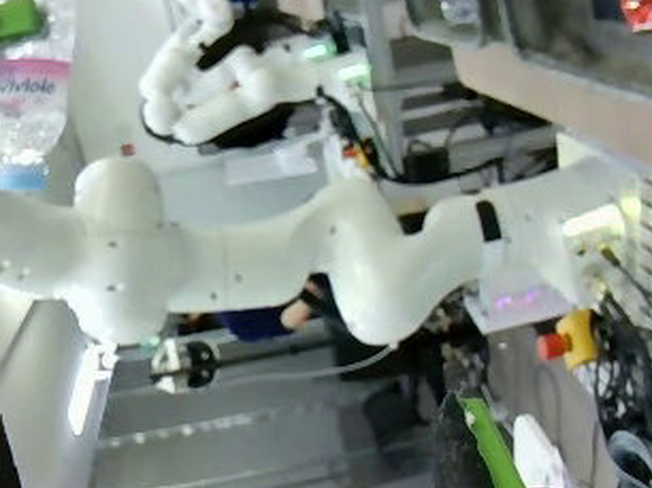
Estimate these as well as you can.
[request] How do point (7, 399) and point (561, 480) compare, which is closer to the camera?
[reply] Point (561, 480)
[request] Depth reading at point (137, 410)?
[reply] 5.12 m
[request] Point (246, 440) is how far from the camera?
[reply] 4.81 m
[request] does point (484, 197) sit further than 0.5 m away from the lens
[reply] Yes
